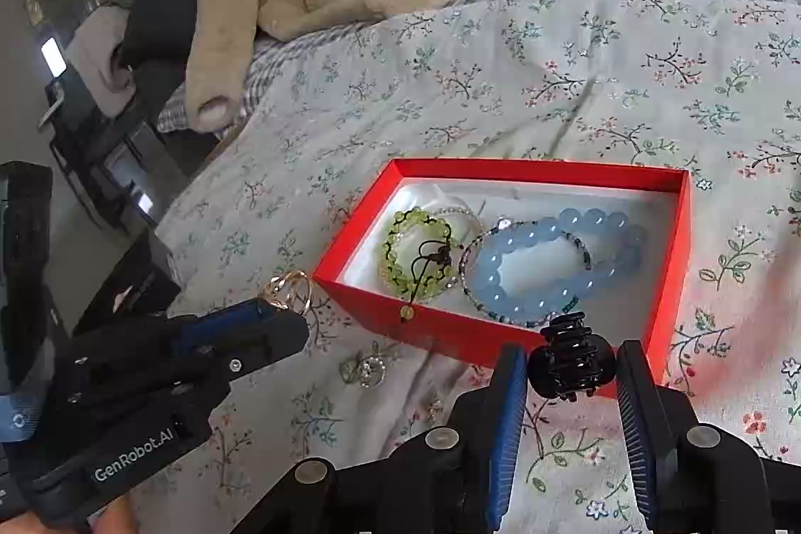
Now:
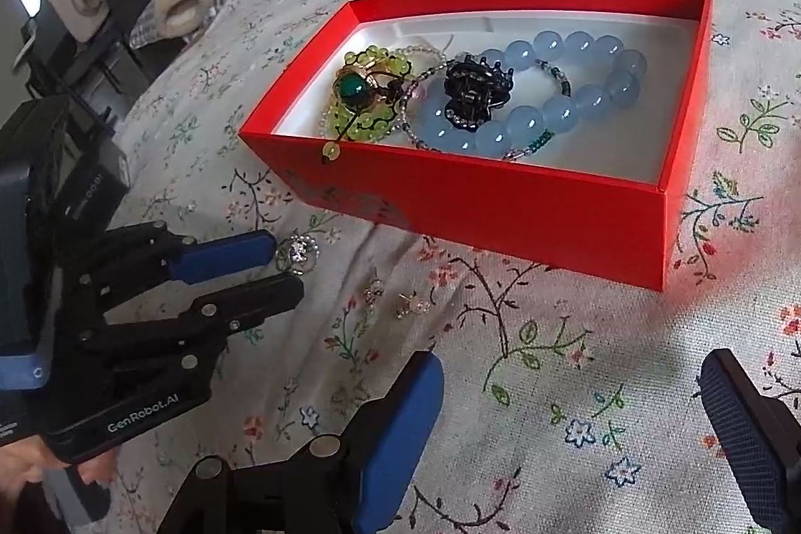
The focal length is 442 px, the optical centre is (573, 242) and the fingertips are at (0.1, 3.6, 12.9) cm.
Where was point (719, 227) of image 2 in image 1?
[699, 354]
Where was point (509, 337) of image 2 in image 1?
[543, 444]
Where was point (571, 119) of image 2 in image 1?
[593, 287]
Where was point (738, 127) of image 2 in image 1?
[716, 267]
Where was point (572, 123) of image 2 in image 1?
[593, 289]
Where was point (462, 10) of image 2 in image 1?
[492, 178]
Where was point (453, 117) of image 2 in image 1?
[503, 286]
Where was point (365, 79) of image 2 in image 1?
[420, 247]
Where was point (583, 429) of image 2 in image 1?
[599, 507]
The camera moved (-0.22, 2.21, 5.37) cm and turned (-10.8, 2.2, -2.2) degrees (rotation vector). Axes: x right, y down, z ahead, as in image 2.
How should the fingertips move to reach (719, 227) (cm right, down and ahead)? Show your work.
Match in image 1: (699, 354)
Lens distortion: too large to triangulate
Depth by eye ≈ 15.4 cm
Right of the camera ≈ 5.3 cm
Down from the camera ≈ -0.6 cm
From the fingertips = (right, down, depth) - fingertips = (5.3, -0.6, 15.4) - (0.1, 3.6, 12.9) = (5.2, -4.2, 2.5) cm
Would the fingertips close on that exact spot? no
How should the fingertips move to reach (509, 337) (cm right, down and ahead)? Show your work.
Match in image 1: (543, 444)
Lens distortion: too large to triangulate
Depth by eye ≈ 13.6 cm
Right of the camera = (x - centre x) * depth / focal length = (509 - 573) * 13.6 / 442 = -2.0 cm
Down from the camera = (y - centre y) * depth / focal length = (337 - 242) * 13.6 / 442 = 2.9 cm
From the fingertips = (right, down, depth) - fingertips = (-2.0, 2.9, 13.6) - (0.1, 3.6, 12.9) = (-2.1, -0.7, 0.7) cm
Would the fingertips close on that exact spot? maybe
